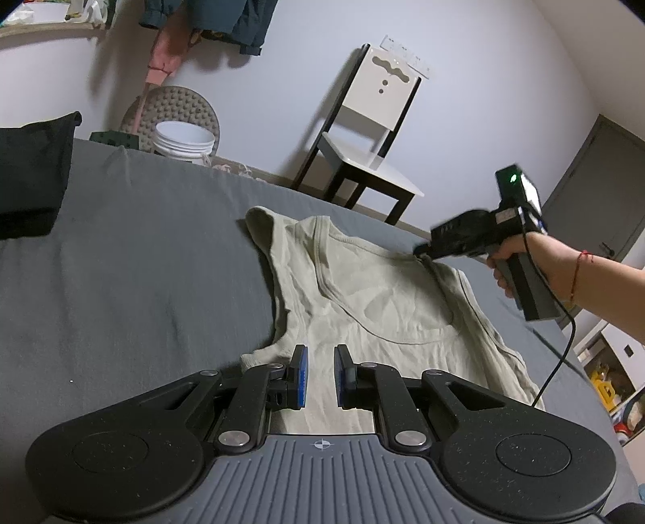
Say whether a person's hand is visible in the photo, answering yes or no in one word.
Yes
Find the depth of the grey bed at (141, 282). Use inches. Digits only.
6.9
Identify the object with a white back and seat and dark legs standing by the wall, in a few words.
A chair
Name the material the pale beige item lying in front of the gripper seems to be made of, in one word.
Fabric
Where along the depth axis is the surface at (346, 82), counting from the camera (inches)? Digits only.
46.1
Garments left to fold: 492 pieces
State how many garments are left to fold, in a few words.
492 pieces
in the picture how much farther away the surface at (367, 120) is than the surface at (223, 263)
Use inches. Digits only.
44.5
